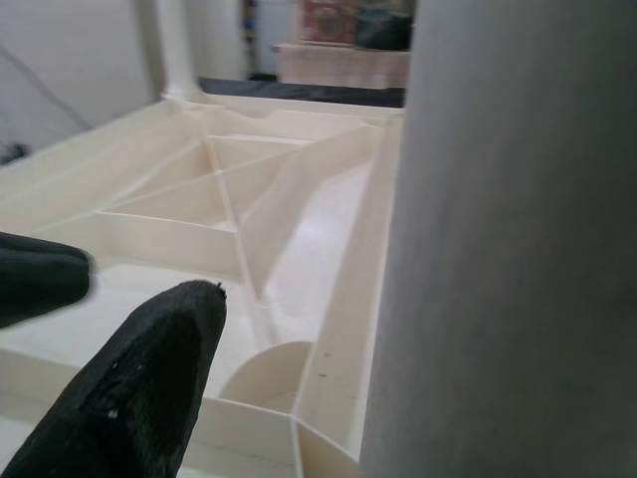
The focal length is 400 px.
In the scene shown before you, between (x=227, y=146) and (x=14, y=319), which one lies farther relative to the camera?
(x=227, y=146)

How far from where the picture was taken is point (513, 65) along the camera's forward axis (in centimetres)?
8.2

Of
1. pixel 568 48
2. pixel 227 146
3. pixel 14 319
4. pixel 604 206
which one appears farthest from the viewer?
pixel 227 146

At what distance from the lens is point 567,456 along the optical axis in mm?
61

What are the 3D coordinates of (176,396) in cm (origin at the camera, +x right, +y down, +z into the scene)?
(-2.6, 3.0, 7.4)

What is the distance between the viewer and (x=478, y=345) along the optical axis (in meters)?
0.065

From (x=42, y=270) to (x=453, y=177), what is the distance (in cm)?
10.5

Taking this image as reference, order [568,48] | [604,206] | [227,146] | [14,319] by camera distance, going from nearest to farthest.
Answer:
1. [604,206]
2. [568,48]
3. [14,319]
4. [227,146]

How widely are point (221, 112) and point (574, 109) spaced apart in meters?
0.510

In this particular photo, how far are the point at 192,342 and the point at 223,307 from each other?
0.059 feet

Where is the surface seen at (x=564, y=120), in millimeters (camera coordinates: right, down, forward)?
(46, -22, 75)

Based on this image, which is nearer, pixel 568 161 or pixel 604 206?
pixel 604 206

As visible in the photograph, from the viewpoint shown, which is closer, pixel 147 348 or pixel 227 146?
pixel 147 348

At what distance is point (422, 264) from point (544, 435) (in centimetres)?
3.2

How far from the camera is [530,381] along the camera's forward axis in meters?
0.061

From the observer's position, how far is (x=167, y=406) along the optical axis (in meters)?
0.071

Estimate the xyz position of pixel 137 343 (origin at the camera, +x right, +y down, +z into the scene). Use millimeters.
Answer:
(-31, 19, 69)

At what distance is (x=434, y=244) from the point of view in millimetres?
70

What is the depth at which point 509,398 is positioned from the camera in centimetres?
6.4

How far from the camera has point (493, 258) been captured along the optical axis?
0.061 metres

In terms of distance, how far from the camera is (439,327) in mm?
70

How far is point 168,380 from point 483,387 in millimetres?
54
